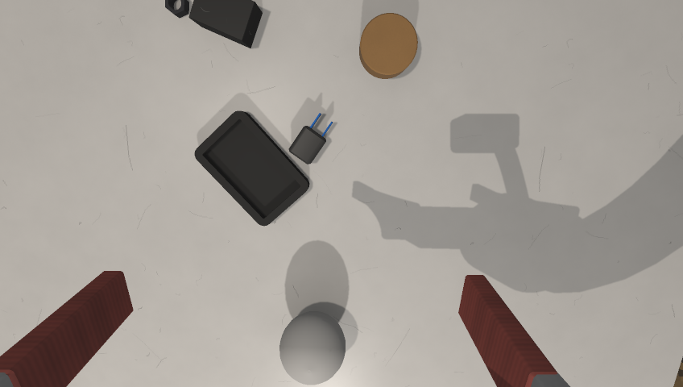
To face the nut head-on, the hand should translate 11.9 centimetres left and 11.1 centimetres up.
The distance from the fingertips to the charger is 19.5 centimetres.
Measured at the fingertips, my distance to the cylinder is 22.3 centimetres.
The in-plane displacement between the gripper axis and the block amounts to 7.4 centimetres left and 10.2 centimetres up.
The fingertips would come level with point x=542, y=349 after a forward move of 17.1 centimetres.
